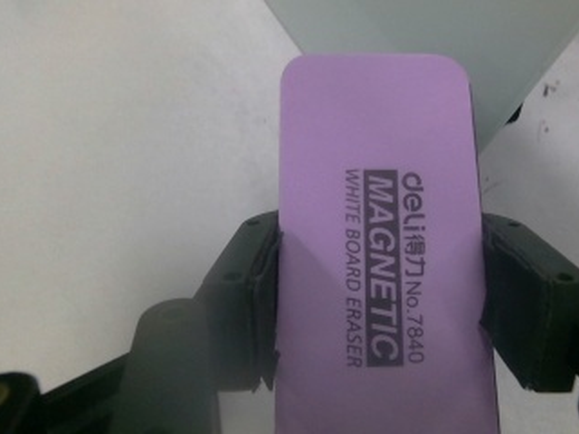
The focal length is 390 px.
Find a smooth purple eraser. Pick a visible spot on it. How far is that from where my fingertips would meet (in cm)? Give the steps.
Where the fingertips would meet: at (374, 239), depth ≈ 11.2 cm
Smooth purple eraser: at (384, 367), depth ≈ 8.3 cm
Forward = object depth - fingertip depth = 8.3 - 11.2 = -2.9 cm
Right of the fingertips ≈ 0.0 cm
Down from the fingertips ≈ 2.5 cm
Total distance = √(forward² + right² + down²) = √((-2.9)² + 0.0² + 2.5²) = 3.8 cm
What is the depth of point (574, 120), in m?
0.189
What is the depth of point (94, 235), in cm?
17.1
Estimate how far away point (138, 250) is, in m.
0.167
